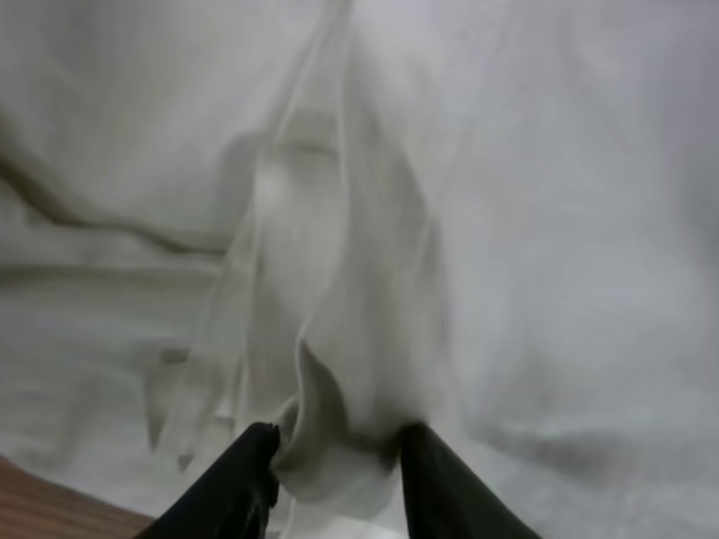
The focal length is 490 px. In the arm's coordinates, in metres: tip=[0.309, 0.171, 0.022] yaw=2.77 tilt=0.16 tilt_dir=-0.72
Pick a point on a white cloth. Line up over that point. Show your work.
White cloth: at (519, 271)
Going straight down, the gripper lands at: (358, 361)
Error right in the picture ≈ 0.035 m
Error up in the picture ≈ 0.028 m
Picture right, in the arm's axes = (cos(yaw), sin(yaw)) = (cos(2.77), sin(2.77)) = (-0.932, 0.363)
Picture up, in the arm's axes = (-sin(yaw), cos(yaw)) = (-0.363, -0.932)
Move = error right * picture right + error up * picture up = 0.035 * (-0.932, 0.363) + 0.028 * (-0.363, -0.932) = (-0.043, -0.013) m
New position = tip + move = (0.309, 0.171) + (-0.043, -0.013) = (0.266, 0.158) m
Distance to move = sqrt((-0.043)^2 + (-0.013)^2) = 0.045 m
Lined up to begin with (within 0.02 m)? 0.045 >= 0.02, so no
